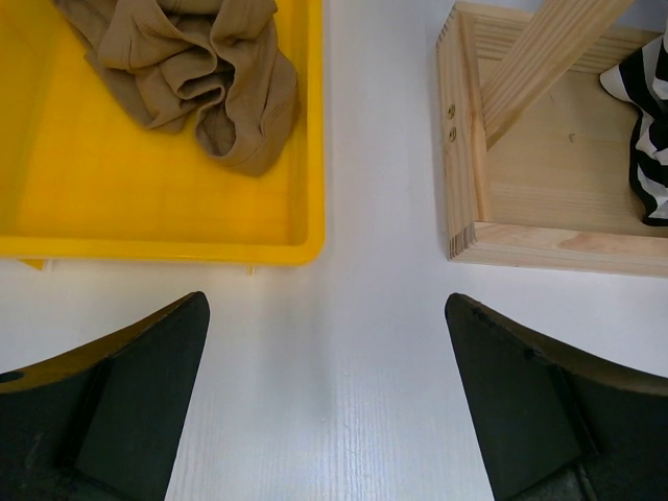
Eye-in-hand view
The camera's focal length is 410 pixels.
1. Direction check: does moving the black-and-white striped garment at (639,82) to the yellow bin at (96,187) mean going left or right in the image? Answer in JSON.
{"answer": "left"}
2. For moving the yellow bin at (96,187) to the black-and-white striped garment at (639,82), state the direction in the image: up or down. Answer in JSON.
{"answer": "up"}
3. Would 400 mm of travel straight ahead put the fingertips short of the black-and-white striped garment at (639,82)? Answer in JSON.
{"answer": false}
